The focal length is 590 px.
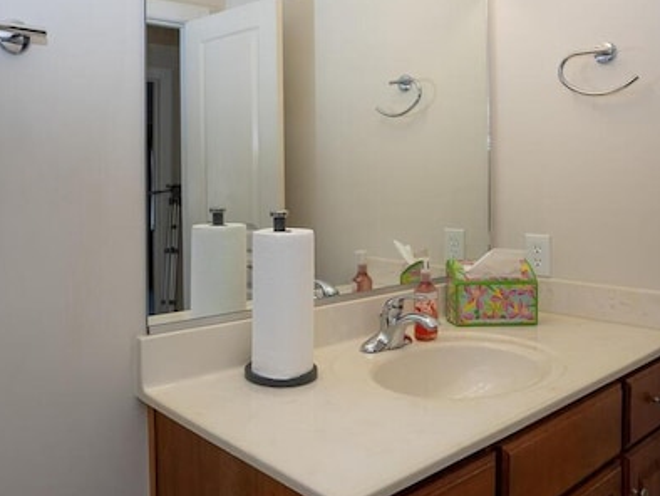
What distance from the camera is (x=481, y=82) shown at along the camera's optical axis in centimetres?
186

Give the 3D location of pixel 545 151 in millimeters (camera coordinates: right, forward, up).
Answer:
(619, 1773, 284)

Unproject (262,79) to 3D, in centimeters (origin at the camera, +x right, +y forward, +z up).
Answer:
(-16, 134, 39)

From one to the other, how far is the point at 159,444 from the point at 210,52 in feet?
2.61

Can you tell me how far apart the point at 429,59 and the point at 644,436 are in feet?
3.63

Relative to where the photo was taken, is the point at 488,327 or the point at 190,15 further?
the point at 488,327

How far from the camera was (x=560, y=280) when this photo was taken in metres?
1.77

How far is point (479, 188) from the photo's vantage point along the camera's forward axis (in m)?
1.88

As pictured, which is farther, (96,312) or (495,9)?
(495,9)

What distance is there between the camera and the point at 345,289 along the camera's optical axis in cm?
153

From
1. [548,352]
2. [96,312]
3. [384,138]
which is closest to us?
[96,312]

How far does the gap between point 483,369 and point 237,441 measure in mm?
765

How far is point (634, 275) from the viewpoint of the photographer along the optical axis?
1639mm

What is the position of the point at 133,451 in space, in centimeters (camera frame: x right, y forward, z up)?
(-38, 114, -39)

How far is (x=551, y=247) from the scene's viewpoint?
1785mm

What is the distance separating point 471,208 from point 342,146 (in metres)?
0.54

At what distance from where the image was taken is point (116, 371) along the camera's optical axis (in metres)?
1.11

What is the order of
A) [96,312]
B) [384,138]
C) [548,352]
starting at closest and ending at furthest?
[96,312] → [548,352] → [384,138]

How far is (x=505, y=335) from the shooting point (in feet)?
5.05

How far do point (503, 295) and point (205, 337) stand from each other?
32.7 inches

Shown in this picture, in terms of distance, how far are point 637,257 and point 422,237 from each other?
0.55 meters

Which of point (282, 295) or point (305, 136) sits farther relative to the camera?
point (305, 136)

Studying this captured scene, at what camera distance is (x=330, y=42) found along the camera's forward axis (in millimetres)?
1492
